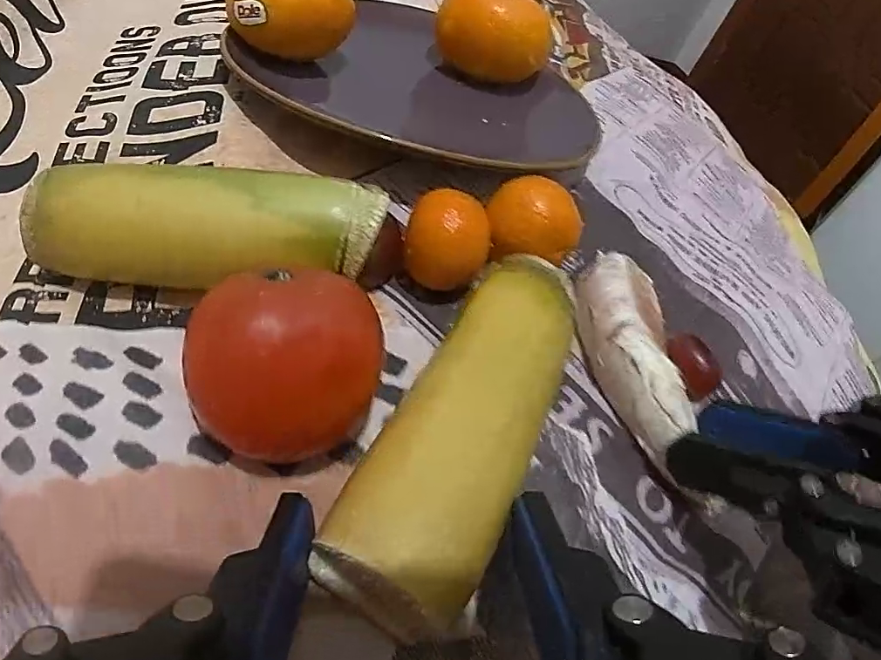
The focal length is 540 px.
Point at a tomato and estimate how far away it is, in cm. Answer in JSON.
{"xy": [280, 363], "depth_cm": 11.1}
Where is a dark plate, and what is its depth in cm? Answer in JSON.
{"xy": [416, 103], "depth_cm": 24.0}
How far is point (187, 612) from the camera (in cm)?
7.4
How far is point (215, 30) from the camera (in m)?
0.234
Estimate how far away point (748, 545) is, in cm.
15.7
